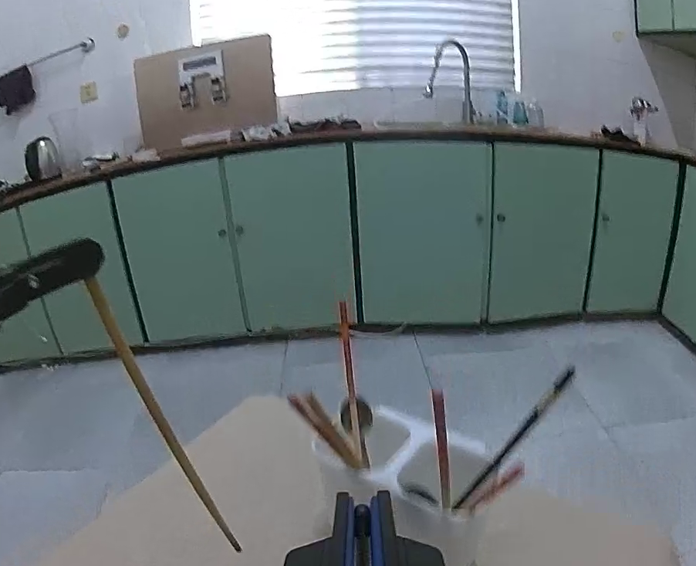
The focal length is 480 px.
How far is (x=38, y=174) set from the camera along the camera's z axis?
5.777 ft

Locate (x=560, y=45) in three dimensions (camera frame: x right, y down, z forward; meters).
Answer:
(0.987, -1.203, 1.933)

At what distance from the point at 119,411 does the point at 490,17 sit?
2.257 m

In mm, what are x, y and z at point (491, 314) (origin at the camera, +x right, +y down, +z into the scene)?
(557, 112, 1793)

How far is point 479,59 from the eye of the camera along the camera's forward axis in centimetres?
197.3

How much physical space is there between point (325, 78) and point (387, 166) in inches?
27.46

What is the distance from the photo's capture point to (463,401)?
1.415 m

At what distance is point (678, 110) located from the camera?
2026mm

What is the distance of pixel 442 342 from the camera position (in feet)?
5.776

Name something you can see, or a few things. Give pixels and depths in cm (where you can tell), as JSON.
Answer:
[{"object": "dark chopstick", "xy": [512, 444]}, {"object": "spoon", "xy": [355, 416], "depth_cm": 39.3}, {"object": "white holder", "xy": [400, 469], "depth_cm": 33.7}]

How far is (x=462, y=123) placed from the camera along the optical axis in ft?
6.477

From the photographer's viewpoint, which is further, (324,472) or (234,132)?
(234,132)

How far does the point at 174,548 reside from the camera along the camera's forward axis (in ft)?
1.320

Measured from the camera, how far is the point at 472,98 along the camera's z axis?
79.97 inches

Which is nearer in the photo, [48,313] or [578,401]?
[578,401]

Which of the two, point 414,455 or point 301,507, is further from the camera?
point 301,507

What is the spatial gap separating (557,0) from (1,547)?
302.9 cm

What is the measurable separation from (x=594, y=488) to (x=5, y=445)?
1944mm
